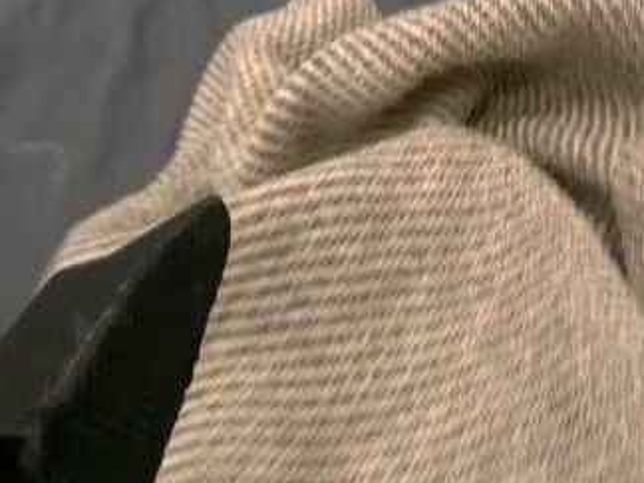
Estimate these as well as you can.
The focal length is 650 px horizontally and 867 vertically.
distance from camera to the garment at (487, 315)? The depth of the garment at (487, 315) is 20.5 cm.
distance from camera to point (601, 319)? The depth of point (601, 319) is 19.3 cm.
distance from camera to point (428, 420)? The depth of point (428, 420) is 20.1 cm.
distance from camera to point (593, 165)? The depth of point (593, 165) is 21.2 cm.
distance from camera to point (460, 338)? The depth of point (460, 338) is 20.5 cm.
